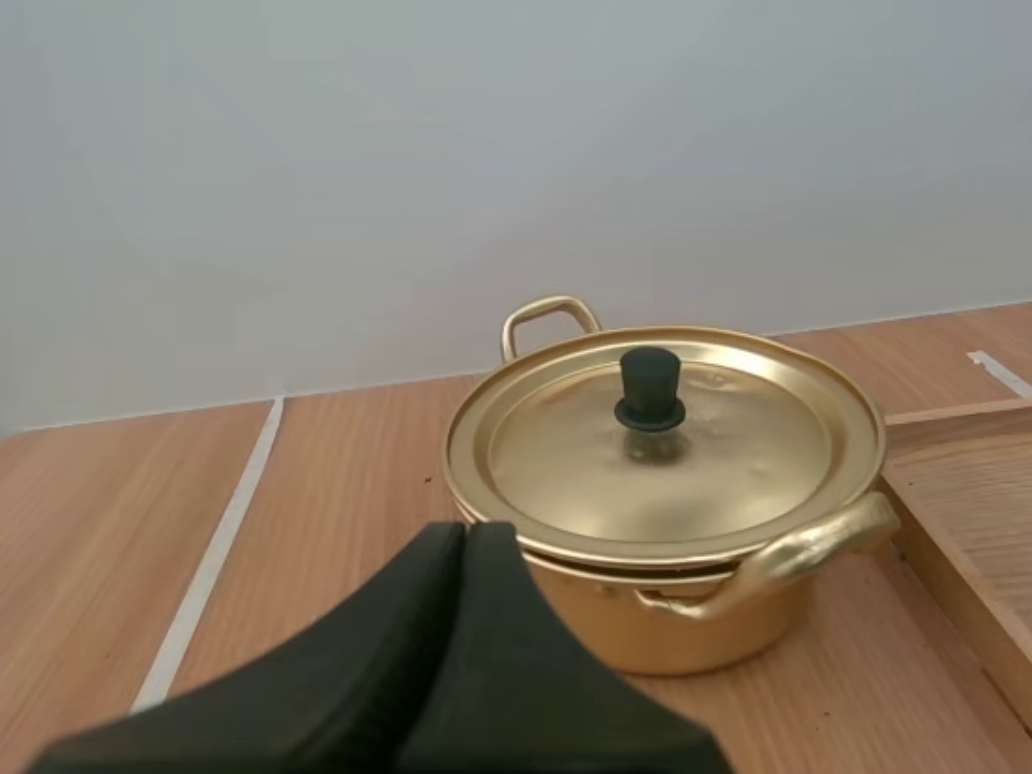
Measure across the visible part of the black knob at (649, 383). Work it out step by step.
Actual size: about 3.3 cm
Edge pixels: (649, 347), (649, 431)
Size in the image = 431 - 347 = 84 px
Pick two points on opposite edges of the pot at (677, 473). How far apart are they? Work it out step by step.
Actual size: about 18.8 cm
Edge pixels: (524, 306), (807, 606)
Size in the image = sqrt((807 - 524)^2 + (606 - 306)^2) = 412 px
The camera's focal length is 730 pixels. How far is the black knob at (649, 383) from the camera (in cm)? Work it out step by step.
Depth = focal length * actual size / size in the image = 730 * 3.3 / 84 = 28.7 cm
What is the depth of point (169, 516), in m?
0.40
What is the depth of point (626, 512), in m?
0.25
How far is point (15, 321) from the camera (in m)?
0.46
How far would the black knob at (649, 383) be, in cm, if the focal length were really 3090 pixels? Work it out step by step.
Depth = focal length * actual size / size in the image = 3090 * 3.3 / 84 = 121.4 cm
